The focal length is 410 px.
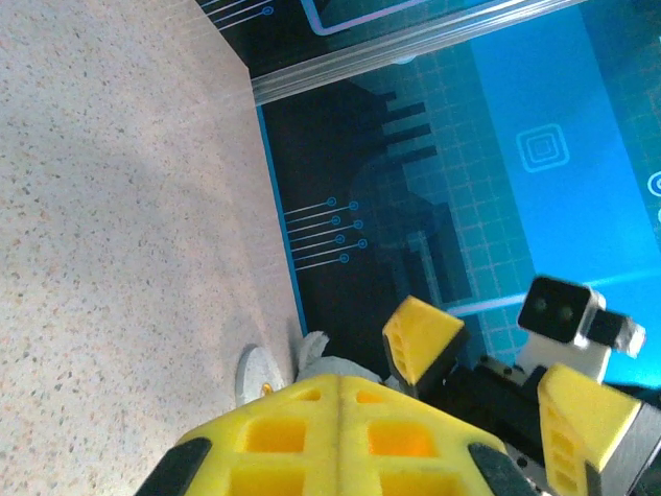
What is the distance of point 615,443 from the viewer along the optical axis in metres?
0.162

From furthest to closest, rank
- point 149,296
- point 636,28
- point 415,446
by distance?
point 636,28
point 149,296
point 415,446

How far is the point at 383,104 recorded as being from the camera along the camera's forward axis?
0.773 m

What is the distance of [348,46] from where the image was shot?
0.761 m

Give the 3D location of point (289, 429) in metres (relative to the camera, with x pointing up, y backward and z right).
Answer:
(-0.032, -0.071, -0.007)

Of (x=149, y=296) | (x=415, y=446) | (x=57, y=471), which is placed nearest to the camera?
(x=415, y=446)

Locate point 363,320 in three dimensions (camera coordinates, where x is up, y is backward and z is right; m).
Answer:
(-0.131, -0.743, 0.061)

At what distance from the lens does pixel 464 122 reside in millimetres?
738

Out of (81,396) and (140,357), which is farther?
(140,357)

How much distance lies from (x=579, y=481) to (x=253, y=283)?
16.63 inches

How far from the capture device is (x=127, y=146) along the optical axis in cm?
34.0

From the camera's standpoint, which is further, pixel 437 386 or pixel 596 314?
pixel 437 386

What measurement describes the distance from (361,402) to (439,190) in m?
0.701

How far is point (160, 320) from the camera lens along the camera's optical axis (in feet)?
1.071

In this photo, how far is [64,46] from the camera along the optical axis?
294mm

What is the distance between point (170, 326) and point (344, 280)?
0.448 meters

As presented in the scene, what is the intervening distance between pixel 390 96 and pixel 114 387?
2.240 feet

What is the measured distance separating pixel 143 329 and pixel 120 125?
170 mm

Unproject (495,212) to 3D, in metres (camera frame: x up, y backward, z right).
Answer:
(0.063, -0.713, 0.291)

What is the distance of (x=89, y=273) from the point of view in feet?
0.875

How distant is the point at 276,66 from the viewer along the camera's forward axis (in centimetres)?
77.4

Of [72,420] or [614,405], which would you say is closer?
[614,405]

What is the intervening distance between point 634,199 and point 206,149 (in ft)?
2.224
